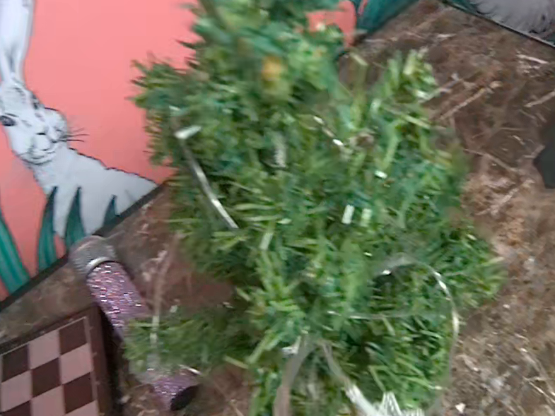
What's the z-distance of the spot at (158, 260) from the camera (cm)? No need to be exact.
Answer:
It's roughly 60 centimetres from the lens.
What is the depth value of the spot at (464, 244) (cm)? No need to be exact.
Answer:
Maybe 27 centimetres.
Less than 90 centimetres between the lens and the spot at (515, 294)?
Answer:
Yes.
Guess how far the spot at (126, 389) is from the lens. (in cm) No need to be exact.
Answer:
50 centimetres or so.
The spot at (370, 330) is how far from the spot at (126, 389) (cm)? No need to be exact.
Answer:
Around 35 centimetres, point to point.
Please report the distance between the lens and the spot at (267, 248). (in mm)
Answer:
Looks like 196 millimetres.
